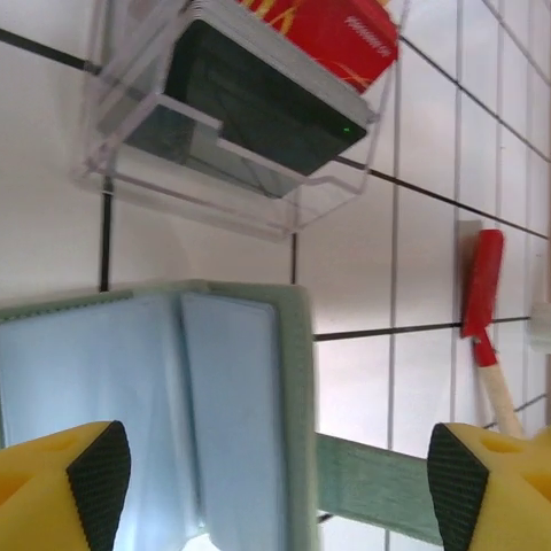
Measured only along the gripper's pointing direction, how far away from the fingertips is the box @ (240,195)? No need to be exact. 13 cm
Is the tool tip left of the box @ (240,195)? No
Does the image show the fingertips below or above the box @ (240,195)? Below
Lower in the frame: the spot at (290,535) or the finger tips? The spot at (290,535)
